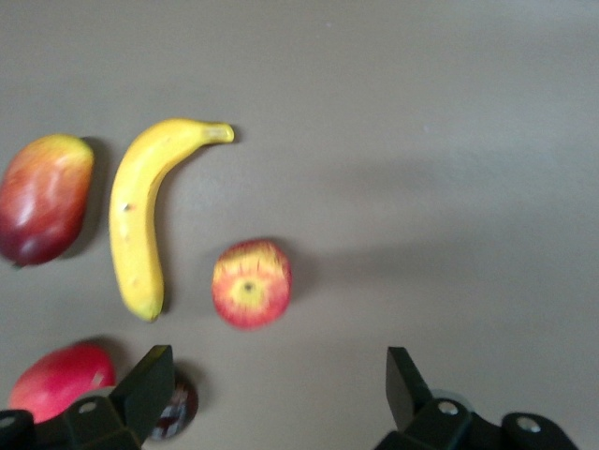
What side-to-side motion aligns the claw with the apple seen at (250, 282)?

3.1 centimetres to the left.

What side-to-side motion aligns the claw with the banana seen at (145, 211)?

12.5 centimetres to the left.

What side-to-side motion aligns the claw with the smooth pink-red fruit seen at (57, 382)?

19.4 centimetres to the left.

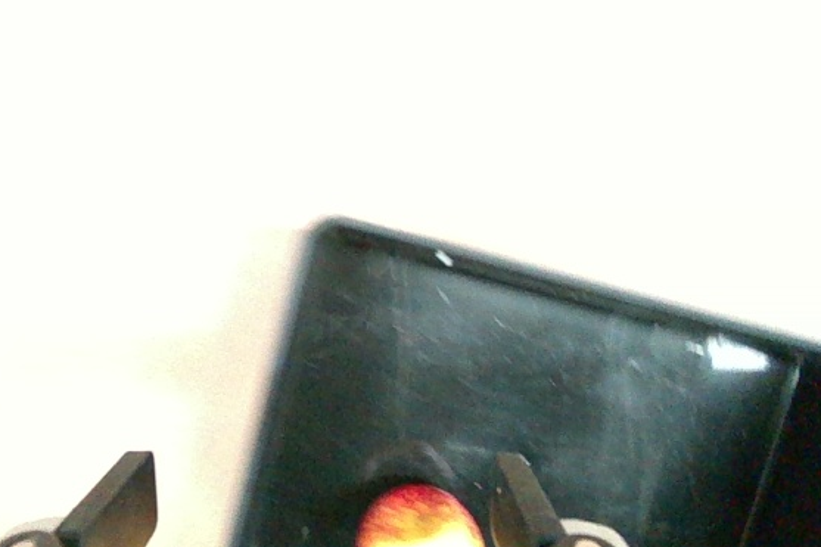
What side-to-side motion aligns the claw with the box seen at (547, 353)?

12.3 centimetres to the right.

